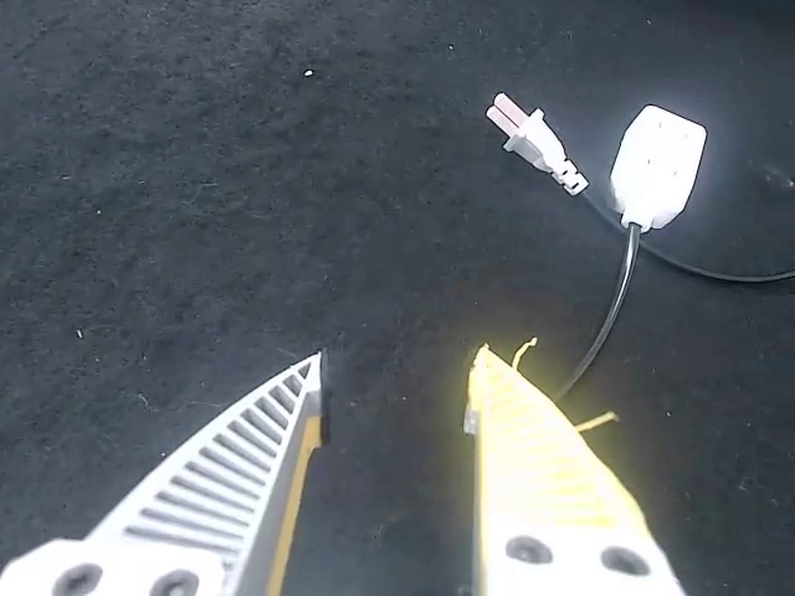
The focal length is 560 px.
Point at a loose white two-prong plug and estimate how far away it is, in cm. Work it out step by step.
Location: (534, 138)
Edge pixels: (490, 107), (574, 165)
Apparent size = √((574 − 490)² + (165 − 107)²) = 102 px
Actual size ≈ 4.7 cm
Depth = focal length × actual size ÷ apparent size = 560 × 4.7 ÷ 102 = 25.8 cm
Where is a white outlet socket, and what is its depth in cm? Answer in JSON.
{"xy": [658, 164], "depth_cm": 24.9}
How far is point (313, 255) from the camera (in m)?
0.23
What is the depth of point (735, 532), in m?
0.20
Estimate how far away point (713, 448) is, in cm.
21.2
